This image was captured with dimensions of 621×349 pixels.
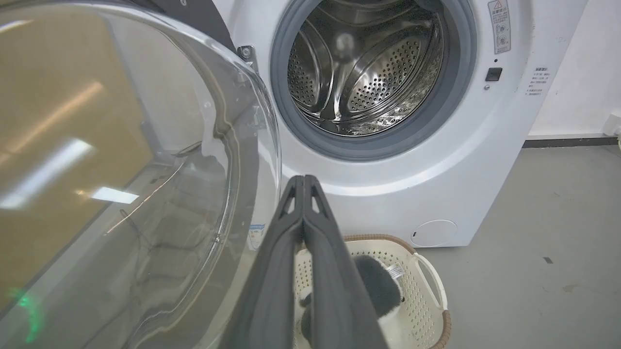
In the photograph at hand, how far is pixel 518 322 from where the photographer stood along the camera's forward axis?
49.8 centimetres

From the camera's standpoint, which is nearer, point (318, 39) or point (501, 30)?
point (501, 30)

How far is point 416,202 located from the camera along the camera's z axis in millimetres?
541

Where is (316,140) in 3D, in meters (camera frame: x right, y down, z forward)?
(0.017, -0.054, 0.478)

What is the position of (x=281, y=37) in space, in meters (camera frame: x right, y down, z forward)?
(-0.040, -0.204, 0.370)

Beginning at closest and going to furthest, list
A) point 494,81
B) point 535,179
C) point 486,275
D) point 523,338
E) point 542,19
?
point 542,19, point 494,81, point 523,338, point 486,275, point 535,179

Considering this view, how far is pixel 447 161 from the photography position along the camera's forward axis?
0.483 metres

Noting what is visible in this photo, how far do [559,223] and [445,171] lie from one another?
569mm

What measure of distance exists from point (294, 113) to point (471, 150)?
35.1 centimetres

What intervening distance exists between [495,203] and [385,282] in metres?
0.586

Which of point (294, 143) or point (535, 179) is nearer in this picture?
point (294, 143)

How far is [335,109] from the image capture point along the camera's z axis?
0.830m

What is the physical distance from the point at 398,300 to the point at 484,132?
1.208ft

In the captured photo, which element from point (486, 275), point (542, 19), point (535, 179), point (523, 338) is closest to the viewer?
point (542, 19)

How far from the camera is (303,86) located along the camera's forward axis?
782mm

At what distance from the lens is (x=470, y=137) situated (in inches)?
17.94

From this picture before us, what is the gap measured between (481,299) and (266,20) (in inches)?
29.46

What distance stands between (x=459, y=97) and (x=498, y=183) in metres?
0.235

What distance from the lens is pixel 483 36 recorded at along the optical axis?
356 millimetres

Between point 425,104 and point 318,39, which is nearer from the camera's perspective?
point 425,104

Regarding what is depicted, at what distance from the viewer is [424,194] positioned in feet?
1.718

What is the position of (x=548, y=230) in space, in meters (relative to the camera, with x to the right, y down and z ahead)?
(0.734, 0.194, 0.682)

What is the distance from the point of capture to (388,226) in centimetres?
59.3
